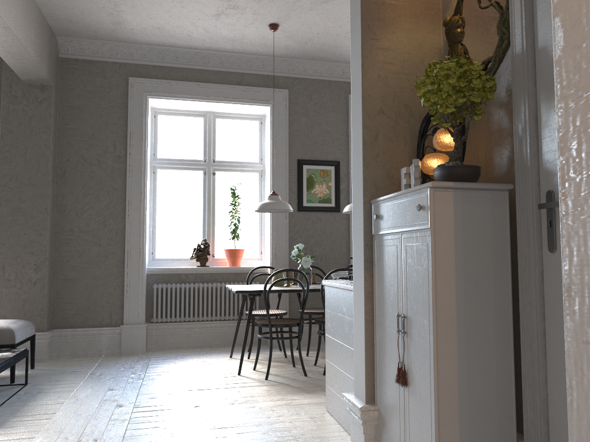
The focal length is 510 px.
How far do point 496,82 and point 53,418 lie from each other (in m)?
3.24

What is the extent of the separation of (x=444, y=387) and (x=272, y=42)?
4467 mm

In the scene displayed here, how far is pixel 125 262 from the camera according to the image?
540cm

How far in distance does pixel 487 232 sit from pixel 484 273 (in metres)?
0.16

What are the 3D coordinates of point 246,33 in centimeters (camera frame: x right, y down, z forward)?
(-73, -192, 523)

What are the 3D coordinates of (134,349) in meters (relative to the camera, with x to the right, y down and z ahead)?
(-1.91, 1.34, 5.34)

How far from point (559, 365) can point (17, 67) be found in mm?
5027

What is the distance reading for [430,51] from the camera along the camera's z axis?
271cm

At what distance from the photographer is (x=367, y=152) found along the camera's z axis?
102 inches

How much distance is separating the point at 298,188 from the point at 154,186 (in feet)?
5.47

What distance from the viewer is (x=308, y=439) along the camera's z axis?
2825 mm

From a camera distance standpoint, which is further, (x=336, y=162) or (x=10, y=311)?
(x=336, y=162)

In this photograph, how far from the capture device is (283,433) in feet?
9.58

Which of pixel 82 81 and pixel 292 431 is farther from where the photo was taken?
pixel 82 81

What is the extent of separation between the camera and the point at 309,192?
236 inches

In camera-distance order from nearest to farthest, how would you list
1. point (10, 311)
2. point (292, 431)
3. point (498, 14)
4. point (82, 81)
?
1. point (498, 14)
2. point (292, 431)
3. point (10, 311)
4. point (82, 81)

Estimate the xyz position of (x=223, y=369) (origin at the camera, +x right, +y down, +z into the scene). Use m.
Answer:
(-0.84, 1.34, 4.59)

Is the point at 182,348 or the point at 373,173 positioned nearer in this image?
the point at 373,173

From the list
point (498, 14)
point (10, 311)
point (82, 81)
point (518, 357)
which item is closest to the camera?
point (518, 357)

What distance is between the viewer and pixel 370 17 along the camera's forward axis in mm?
2638

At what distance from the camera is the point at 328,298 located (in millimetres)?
3337

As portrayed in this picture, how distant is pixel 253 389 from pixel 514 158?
9.02ft

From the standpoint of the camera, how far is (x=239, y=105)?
19.3 ft
